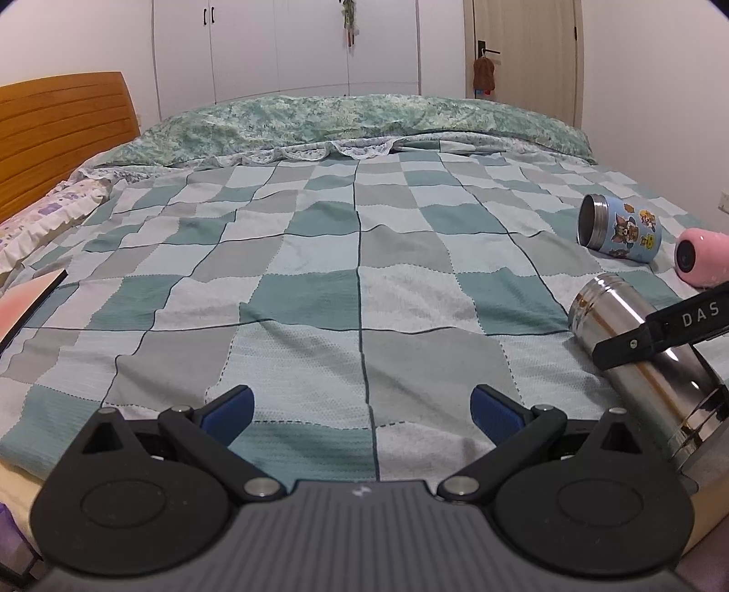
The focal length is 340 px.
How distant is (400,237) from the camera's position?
399 millimetres

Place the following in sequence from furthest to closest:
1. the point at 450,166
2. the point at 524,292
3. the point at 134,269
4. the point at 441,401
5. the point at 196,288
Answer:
the point at 450,166, the point at 134,269, the point at 196,288, the point at 524,292, the point at 441,401

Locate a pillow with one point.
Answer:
(41, 218)

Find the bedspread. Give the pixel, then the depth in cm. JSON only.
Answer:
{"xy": [318, 273], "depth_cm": 34.5}

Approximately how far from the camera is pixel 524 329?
252 millimetres

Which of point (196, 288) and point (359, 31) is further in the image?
point (359, 31)

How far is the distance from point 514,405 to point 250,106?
121.1 centimetres

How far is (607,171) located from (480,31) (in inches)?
60.58

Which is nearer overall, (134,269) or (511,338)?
(511,338)

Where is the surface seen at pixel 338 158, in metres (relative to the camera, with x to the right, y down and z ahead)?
(-0.064, -0.377, 0.826)

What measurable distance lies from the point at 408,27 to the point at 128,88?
172.6cm

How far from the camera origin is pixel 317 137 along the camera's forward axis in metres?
0.903

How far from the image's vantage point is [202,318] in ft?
0.909

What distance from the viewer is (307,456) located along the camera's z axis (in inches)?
6.53

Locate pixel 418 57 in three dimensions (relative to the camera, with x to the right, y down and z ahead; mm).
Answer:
(336, -1510, 1668)

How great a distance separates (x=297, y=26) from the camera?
1.520 meters

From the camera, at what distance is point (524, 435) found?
7.9cm

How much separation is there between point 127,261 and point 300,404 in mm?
386

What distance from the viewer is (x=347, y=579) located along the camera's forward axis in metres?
0.038
